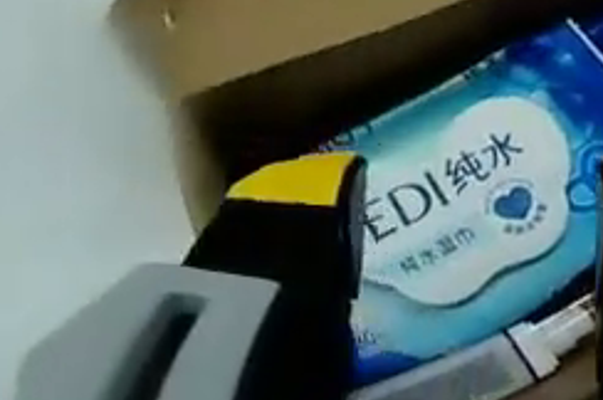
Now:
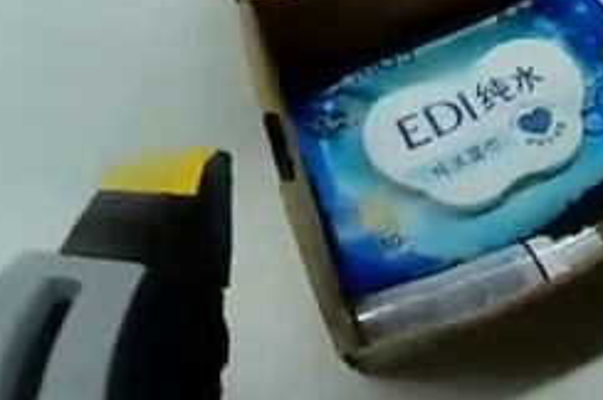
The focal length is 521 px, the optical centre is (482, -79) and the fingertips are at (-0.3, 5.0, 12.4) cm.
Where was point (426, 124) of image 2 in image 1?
[391, 211]
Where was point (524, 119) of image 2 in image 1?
[500, 202]
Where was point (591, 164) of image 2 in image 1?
[578, 244]
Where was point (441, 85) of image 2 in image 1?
[405, 163]
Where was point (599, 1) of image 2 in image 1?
[585, 44]
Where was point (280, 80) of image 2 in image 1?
[218, 174]
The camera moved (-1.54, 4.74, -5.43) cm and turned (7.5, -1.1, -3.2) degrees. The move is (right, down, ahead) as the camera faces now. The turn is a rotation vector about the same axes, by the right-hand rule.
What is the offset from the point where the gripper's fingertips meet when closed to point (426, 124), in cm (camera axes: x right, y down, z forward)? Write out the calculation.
In image 1: (391, 211)
Lens distortion: too large to triangulate
Estimated depth ≈ 22.8 cm
Right of the camera ≈ -2.6 cm
Down from the camera ≈ 9.4 cm
Offset = (right, down, depth) - fingertips = (-2.6, 9.4, 22.8) - (-0.3, 5.0, 12.4) = (-2.3, 4.4, 10.4) cm
If I closed now, would that point be between the fingertips? no
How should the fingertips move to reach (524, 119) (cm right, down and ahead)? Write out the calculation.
In image 1: (500, 202)
Lens distortion: too large to triangulate
Estimated depth ≈ 23.0 cm
Right of the camera ≈ 2.0 cm
Down from the camera ≈ 9.2 cm
Offset = (right, down, depth) - fingertips = (2.0, 9.2, 23.0) - (-0.3, 5.0, 12.4) = (2.3, 4.2, 10.6) cm
If I closed now, would that point be between the fingertips? no
